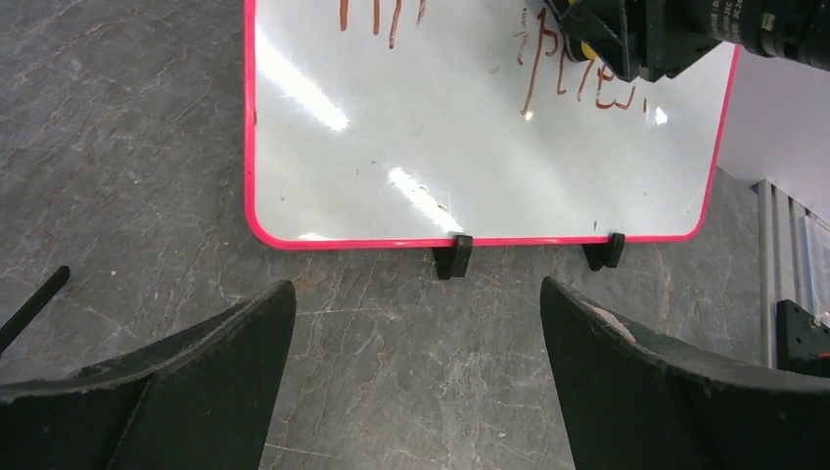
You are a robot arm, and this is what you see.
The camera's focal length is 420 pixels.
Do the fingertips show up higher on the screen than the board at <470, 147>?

no

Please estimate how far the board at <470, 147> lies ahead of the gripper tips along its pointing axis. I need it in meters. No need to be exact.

0.15

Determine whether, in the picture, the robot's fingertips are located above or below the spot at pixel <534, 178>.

below

